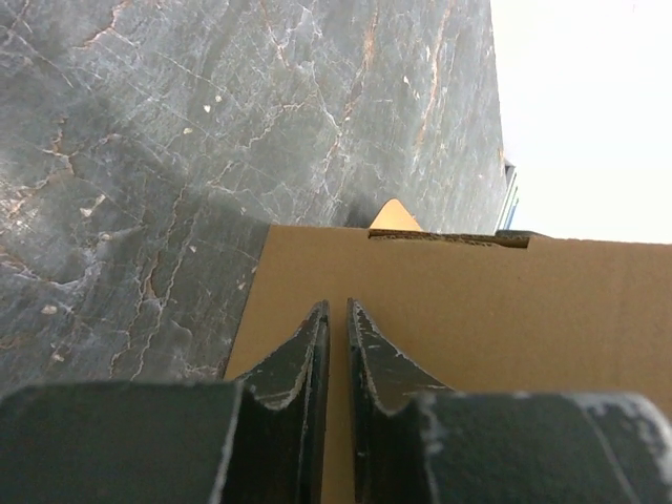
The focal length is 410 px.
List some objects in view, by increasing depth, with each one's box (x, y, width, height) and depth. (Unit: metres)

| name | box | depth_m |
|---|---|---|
| brown cardboard box | [227, 227, 445, 277] | 0.138 |
| light wooden object | [370, 198, 53, 33] | 0.305 |

